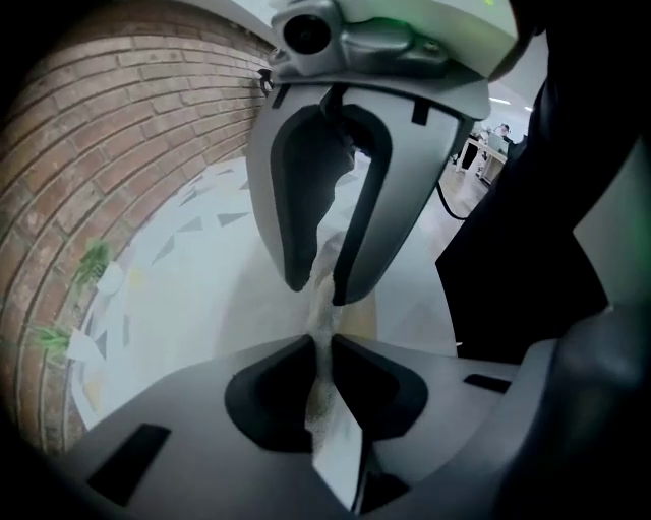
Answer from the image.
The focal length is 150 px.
Estimate depth: the spot at pixel x=295, y=208. A rough figure will do. Reply in plain English.
In camera coordinates, the spot at pixel x=295, y=208 has a depth of 88 millimeters.
Please compute the straight-line distance between the spot at pixel x=199, y=336 and the spot at pixel x=347, y=294. A rough figure will do. Reply in plain English.
The real-world distance between the spot at pixel x=199, y=336 and the spot at pixel x=347, y=294 is approximately 147 millimeters.
Determine whether the spot at pixel x=402, y=225 is located at a distance greater than 27 millimeters from the camera.
Yep.
How far does the spot at pixel x=347, y=294 lie from the point of view of this shot? A rough figure will do. Reply in plain English.
The spot at pixel x=347, y=294 is at a depth of 85 millimeters.
Does the spot at pixel x=318, y=140 lie beyond 210 millimeters of the camera?
Nope.
How far would I have to move to get from the spot at pixel x=295, y=208 to the spot at pixel x=197, y=256 in a straight line? A rough figure will do. Reply in plain English.
The actual distance between the spot at pixel x=295, y=208 and the spot at pixel x=197, y=256 is close to 184 millimeters.
How far does the spot at pixel x=197, y=256 lie from the point of view of this shot? A rough figure will do. Reply in plain English.
Seen from the camera, the spot at pixel x=197, y=256 lies at a depth of 180 millimeters.
